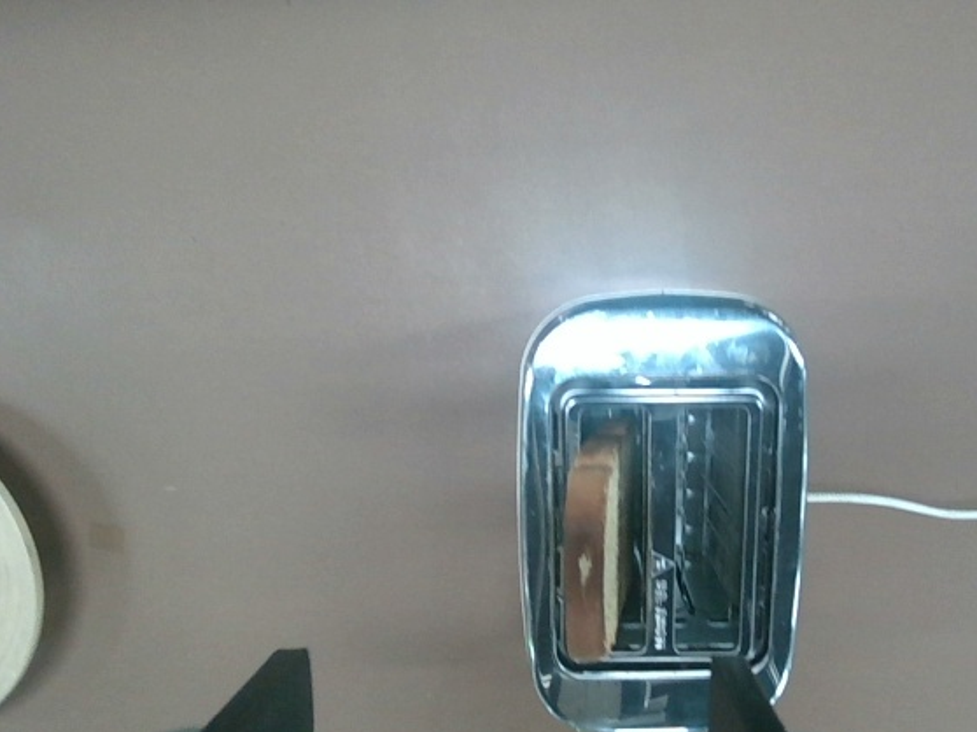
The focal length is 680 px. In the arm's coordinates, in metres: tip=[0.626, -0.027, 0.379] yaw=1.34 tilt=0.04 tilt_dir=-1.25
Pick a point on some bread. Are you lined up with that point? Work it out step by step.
Bread: at (599, 482)
Going straight down, the gripper lands at: (553, 483)
Error right in the picture ≈ 0.024 m
Error up in the picture ≈ 0.009 m
Picture right, in the arm's axes = (cos(yaw), sin(yaw)) = (cos(1.34), sin(1.34)) = (0.229, 0.973)
Picture up, in the arm's axes = (-sin(yaw), cos(yaw)) = (-0.973, 0.229)
Move = error right × picture right + error up × picture up = 0.024 × (0.229, 0.973) + 0.009 × (-0.973, 0.229) = (-0.003, 0.025) m
Goal = tip + move = (0.626, -0.027) + (-0.003, 0.025) = (0.623, -0.002) m
Distance to move = √((-0.003)² + 0.025²) = 0.025 m
Lined up (within 0.02 m)? 0.025 ≥ 0.02, so no
